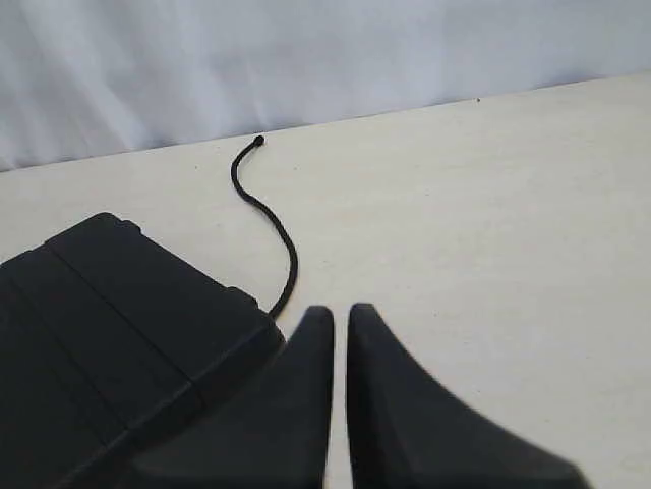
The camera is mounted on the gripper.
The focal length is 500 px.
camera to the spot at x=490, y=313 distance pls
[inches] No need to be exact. 15 inches.
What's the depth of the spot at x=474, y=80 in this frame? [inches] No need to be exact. 27 inches.
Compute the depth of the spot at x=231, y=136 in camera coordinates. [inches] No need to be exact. 30 inches.
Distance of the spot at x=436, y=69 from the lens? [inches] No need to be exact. 27 inches.
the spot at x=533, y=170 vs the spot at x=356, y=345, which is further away The spot at x=533, y=170.
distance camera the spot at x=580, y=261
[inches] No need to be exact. 16 inches.
